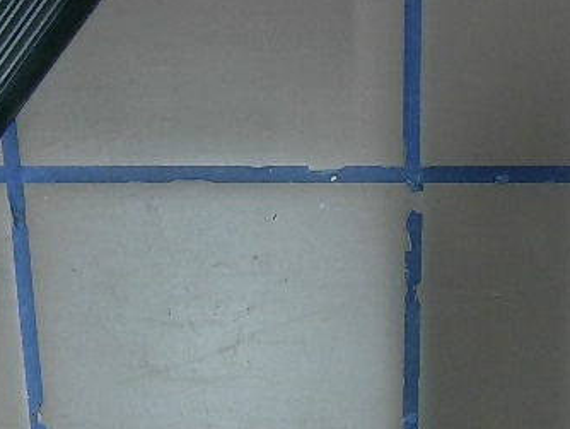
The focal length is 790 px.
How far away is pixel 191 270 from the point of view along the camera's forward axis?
0.493m

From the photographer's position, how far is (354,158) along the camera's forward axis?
1.555 ft

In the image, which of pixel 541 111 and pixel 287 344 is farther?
pixel 287 344

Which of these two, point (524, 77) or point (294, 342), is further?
point (294, 342)

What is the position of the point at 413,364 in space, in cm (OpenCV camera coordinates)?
(8.1, 9.4, 48.7)

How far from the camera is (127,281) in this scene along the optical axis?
498mm

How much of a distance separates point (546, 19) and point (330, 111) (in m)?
0.134

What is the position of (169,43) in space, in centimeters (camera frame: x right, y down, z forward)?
(-6.5, -9.7, 47.6)

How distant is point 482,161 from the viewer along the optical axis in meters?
0.467

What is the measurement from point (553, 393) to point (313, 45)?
25.9cm

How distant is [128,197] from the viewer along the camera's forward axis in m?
0.491

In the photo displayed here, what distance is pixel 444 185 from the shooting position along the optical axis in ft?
1.544

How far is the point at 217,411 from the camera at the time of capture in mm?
504

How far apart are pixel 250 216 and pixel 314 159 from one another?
0.052 meters

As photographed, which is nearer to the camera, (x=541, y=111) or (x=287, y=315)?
(x=541, y=111)

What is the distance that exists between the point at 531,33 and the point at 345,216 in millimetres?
150

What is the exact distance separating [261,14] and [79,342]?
0.753 feet

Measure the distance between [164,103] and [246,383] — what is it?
17.8 cm

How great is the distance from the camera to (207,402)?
50.4 cm

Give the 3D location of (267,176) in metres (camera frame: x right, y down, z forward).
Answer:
(-0.010, -0.022, 0.481)

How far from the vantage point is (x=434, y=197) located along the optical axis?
472 millimetres
